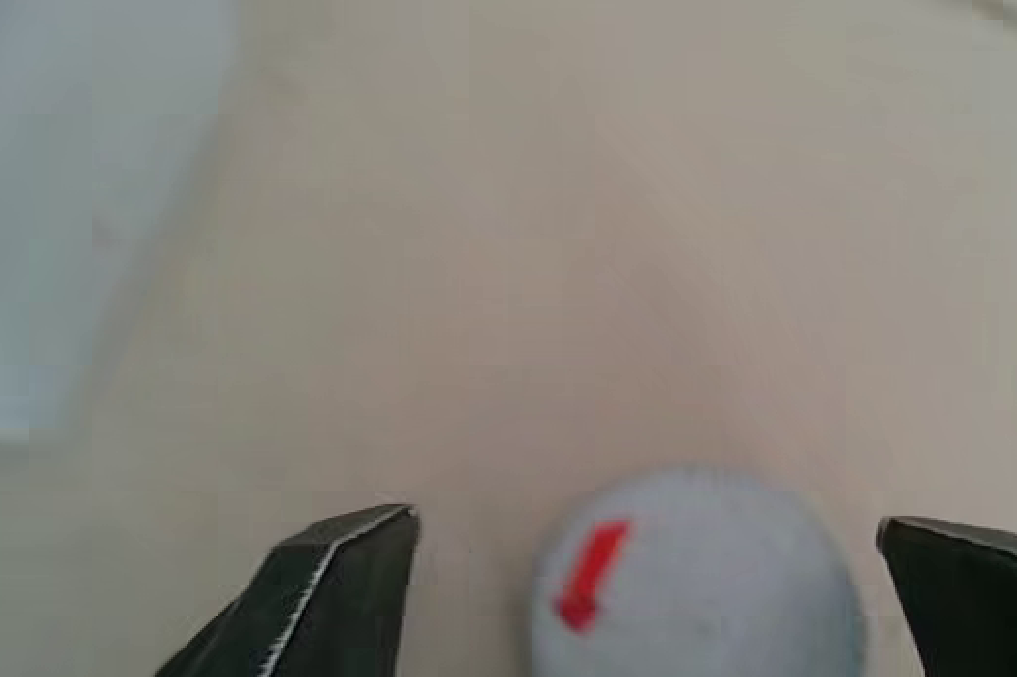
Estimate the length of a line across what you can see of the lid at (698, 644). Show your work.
Physical size ≈ 4.7 cm
Edges: (531, 644), (864, 644)
Size in pixels = 864 - 531 = 333 px
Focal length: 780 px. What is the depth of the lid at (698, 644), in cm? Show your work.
Distance = focal length * physical size / size in pixels = 780 * 4.7 / 333 = 11.0 cm
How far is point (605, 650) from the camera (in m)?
0.108
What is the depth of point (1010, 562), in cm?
7.3
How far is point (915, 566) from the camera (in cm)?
9.3
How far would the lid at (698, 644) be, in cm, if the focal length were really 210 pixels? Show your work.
Distance = focal length * physical size / size in pixels = 210 * 4.7 / 333 = 3.0 cm
